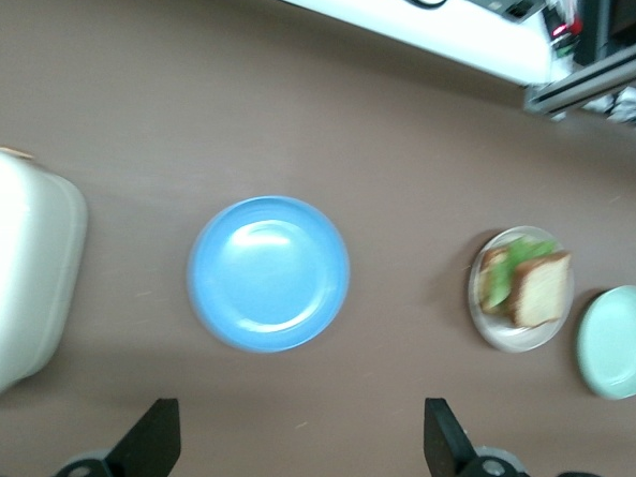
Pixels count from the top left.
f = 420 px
[request] depth from camera for the surface at <353, 285>
(Unit: mm)
[reply] ~591 mm
[request] Now find how far the surface at <134, 92> is from the surface at <353, 285>. (Unit: mm)
[reply] ~375 mm
[request] For the surface at <401, 425> and the surface at <134, 92>, whose distance to the camera is larger?
[reply] the surface at <401, 425>
[request] what depth is the surface at <167, 238> at
(Unit: mm)
[reply] ~518 mm
[request] From this vantage point, how far off is the surface at <305, 10> in mm?
[reply] ~582 mm
[request] Estimate the distance between the camera and the surface at <322, 139>. (Unit: mm)
[reply] ~585 mm
[request] the surface at <335, 400> further than 750 mm from cam
Answer yes or no.
[reply] no
